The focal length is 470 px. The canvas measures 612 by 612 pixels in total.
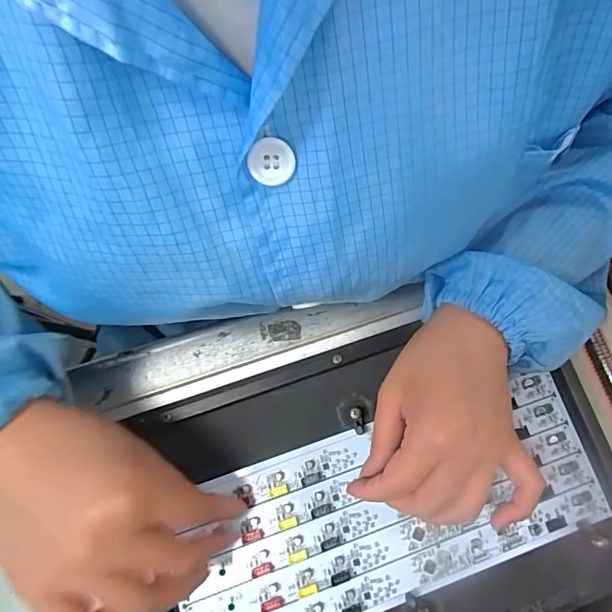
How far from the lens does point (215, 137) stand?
20.9 centimetres

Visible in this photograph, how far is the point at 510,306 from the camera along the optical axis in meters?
0.271

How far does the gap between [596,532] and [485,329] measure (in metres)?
0.170

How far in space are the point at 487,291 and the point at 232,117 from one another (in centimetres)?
17.1

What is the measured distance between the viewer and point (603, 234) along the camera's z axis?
0.294 meters

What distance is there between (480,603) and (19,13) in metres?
0.379

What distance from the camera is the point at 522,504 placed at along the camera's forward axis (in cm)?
26.4

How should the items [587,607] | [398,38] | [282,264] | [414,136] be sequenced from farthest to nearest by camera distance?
[587,607], [282,264], [414,136], [398,38]

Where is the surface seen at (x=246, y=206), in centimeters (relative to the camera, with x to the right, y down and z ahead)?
(-2.4, -4.4, 22.2)

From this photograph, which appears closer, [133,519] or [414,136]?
[414,136]

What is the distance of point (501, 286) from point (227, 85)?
182 millimetres

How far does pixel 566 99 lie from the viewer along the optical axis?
21.4 cm

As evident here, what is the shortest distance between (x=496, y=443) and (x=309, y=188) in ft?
0.586

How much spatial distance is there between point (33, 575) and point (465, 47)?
30.7 centimetres

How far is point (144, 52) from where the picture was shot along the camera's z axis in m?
0.174

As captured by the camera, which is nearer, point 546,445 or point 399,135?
point 399,135

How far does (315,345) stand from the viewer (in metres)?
0.349

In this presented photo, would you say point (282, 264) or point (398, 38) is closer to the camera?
point (398, 38)

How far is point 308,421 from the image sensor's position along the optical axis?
340mm

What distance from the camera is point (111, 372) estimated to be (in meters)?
0.356

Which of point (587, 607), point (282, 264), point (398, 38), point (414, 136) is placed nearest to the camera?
point (398, 38)

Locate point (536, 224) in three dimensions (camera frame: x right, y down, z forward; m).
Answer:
(0.155, -0.054, 0.295)

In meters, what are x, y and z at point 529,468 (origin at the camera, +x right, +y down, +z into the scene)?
(0.140, 0.101, 0.265)
